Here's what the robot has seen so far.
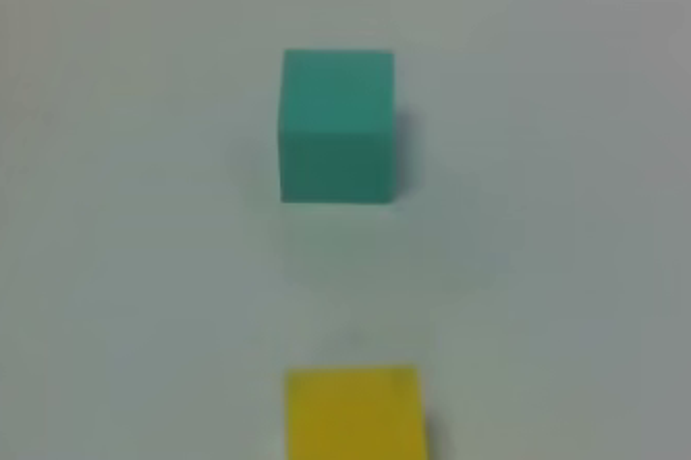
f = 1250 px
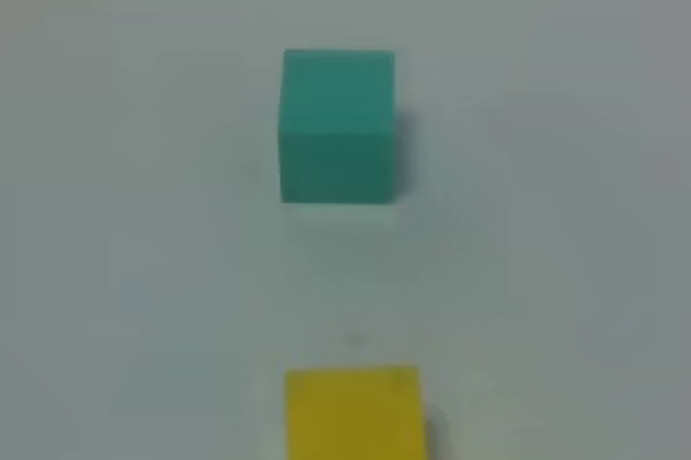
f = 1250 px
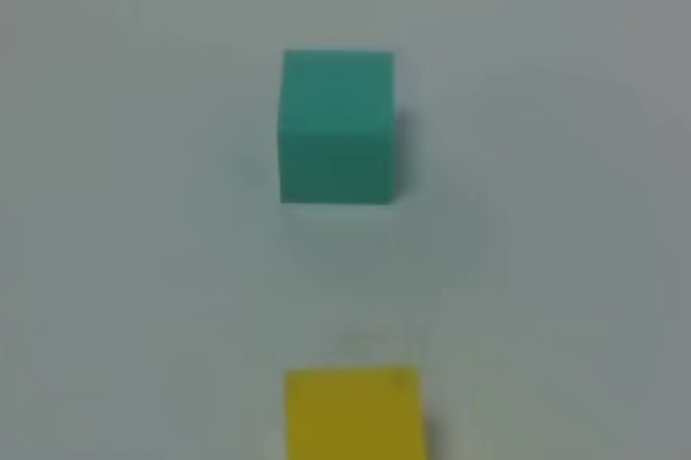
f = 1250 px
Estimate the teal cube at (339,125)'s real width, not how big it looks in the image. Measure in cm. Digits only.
4.1
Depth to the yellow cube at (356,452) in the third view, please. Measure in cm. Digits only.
35.5
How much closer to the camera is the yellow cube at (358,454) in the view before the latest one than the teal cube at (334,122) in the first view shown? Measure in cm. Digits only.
7.7
